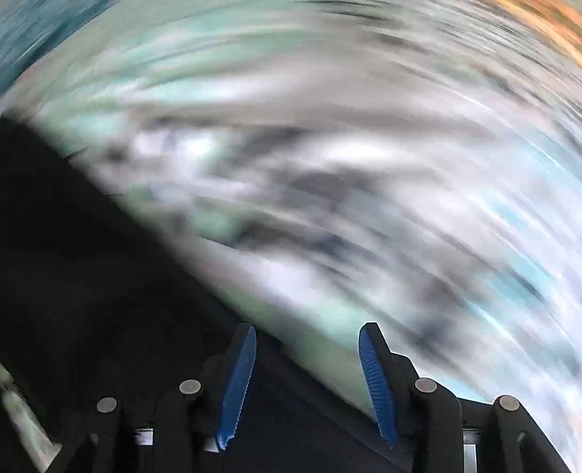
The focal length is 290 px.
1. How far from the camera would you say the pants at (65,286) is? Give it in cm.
It's 17.0 centimeters away.
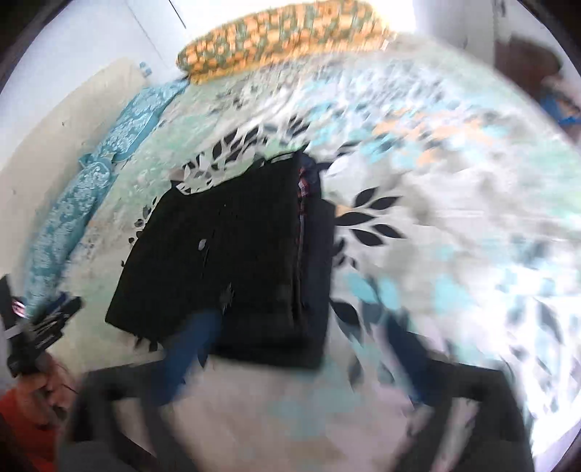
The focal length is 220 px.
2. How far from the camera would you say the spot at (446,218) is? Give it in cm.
It's 20.0 centimeters away.
